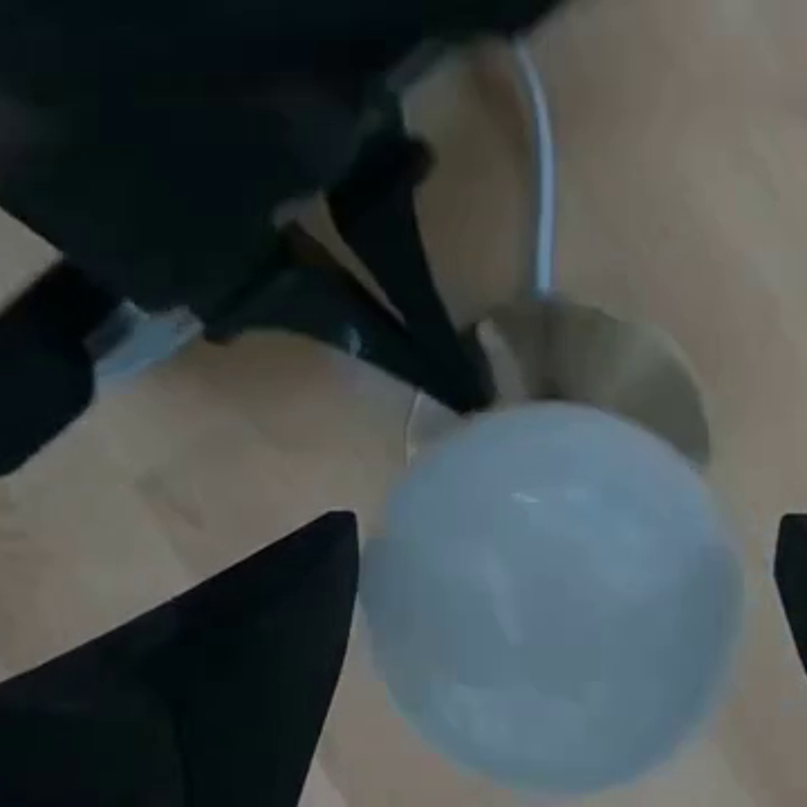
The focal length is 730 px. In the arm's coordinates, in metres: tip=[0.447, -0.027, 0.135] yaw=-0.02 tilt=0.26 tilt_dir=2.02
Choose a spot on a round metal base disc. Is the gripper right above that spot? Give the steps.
Round metal base disc: pixel (570, 355)
Where the gripper would land: (576, 413)
Gap right in the image: about -0.002 m
Gap up in the image: about 0.019 m
Image right, in the arm's axes = (cos(yaw), sin(yaw)) = (cos(-0.02), sin(-0.02)) = (1.000, -0.020)
Image up, in the arm's axes = (-sin(yaw), cos(yaw)) = (0.020, 1.000)
Move = gap right * image right + gap up * image up = -0.002 * (1.000, -0.020) + 0.019 * (0.020, 1.000) = (-0.002, 0.019) m
New position = tip + move = (0.447, -0.027) + (-0.002, 0.019) = (0.445, -0.008) m
Distance to move = sqrt((-0.002)^2 + 0.019^2) = 0.019 m
Lined up (within 0.02 m)? 0.019 < 0.02, so yes
